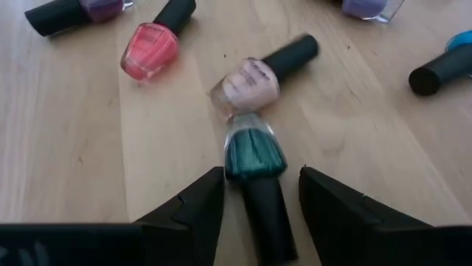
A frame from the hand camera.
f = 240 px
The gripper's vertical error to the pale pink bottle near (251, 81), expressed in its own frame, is four centimetres up.
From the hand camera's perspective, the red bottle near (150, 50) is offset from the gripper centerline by five centimetres up.
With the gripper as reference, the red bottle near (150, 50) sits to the left.
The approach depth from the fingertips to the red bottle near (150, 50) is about one centimetre.
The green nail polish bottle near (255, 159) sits three centimetres from the gripper's fingertips.
